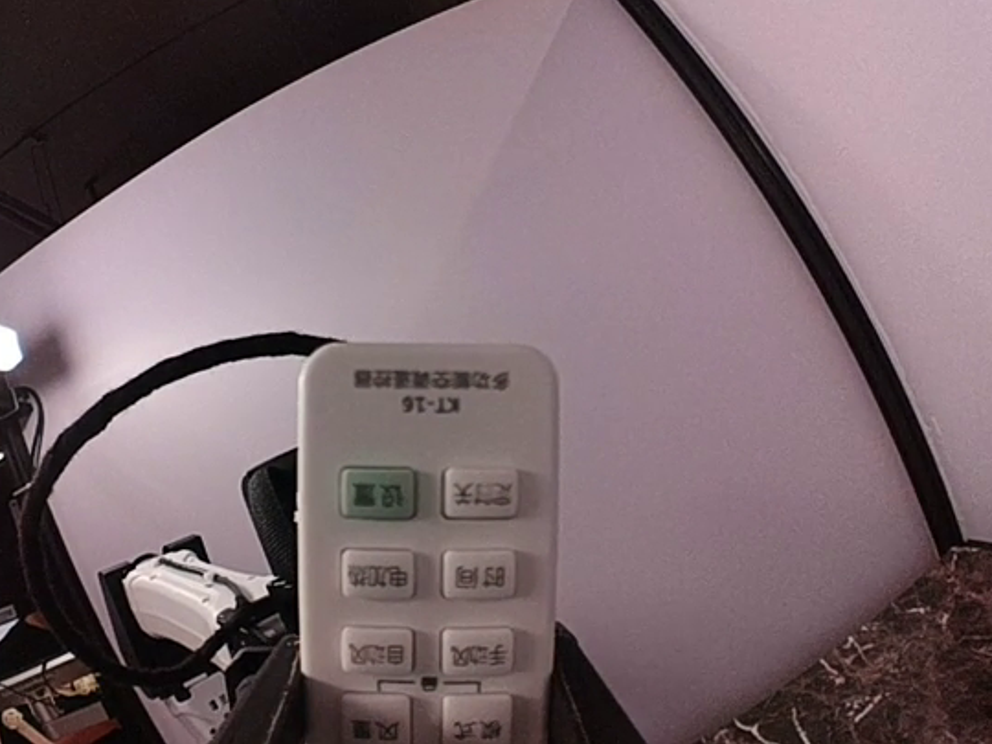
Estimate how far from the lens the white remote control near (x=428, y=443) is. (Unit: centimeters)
8.3
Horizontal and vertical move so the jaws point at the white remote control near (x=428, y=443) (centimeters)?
0.0 to the right, then 3.9 up
